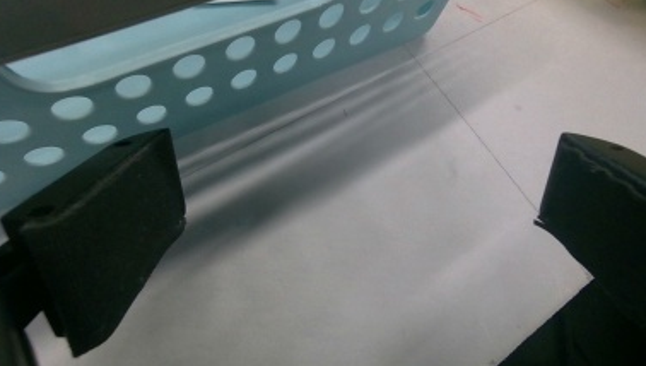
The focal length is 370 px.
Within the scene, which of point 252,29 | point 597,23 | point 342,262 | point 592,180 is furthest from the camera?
point 597,23

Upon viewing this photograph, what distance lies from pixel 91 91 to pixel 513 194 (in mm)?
138

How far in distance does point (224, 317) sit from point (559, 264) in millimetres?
116

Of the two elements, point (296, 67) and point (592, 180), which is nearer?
point (592, 180)

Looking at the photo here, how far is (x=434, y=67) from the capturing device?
0.154m

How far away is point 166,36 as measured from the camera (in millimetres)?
145

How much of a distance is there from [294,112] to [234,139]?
24 mm

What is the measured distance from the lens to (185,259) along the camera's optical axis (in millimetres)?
116

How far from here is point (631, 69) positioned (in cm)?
16.8

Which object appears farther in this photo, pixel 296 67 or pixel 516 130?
pixel 516 130

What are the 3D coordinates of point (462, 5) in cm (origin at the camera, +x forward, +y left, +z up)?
(16.9, -6.5, 8.3)

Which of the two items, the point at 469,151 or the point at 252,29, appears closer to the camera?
the point at 252,29

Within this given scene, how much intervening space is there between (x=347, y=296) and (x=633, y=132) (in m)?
0.144

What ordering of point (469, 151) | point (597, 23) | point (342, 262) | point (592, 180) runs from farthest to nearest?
point (597, 23)
point (469, 151)
point (342, 262)
point (592, 180)

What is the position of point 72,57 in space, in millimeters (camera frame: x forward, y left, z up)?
(136, 91, 46)

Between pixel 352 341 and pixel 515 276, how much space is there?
0.061m

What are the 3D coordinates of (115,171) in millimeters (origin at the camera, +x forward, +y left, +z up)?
(60, 33, 2)

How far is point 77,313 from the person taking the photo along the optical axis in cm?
5.4

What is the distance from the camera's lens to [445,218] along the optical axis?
5.14 inches

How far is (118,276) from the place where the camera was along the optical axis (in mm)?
62

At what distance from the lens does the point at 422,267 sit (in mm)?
123

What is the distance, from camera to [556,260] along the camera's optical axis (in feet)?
0.425

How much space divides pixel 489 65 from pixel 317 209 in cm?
10.1
